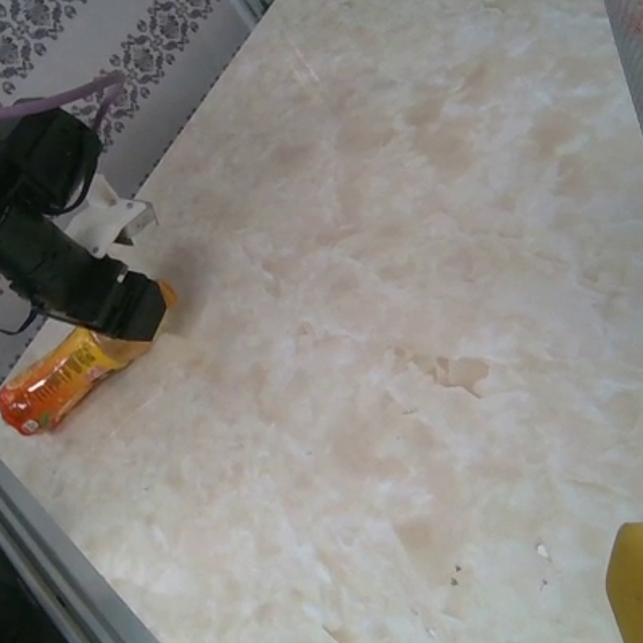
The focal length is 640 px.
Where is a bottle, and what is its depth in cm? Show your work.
Pixel: (39, 397)
Endpoints: (53, 351), (87, 392)
Apparent size = √((87 − 53)² + (392 − 351)²) = 53 px
Physical size ≈ 5.2 cm
Distance = focal length × physical size ÷ apparent size = 640 × 5.2 ÷ 53 = 62.8 cm
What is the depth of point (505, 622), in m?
0.354
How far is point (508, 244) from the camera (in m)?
0.477
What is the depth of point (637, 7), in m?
0.192
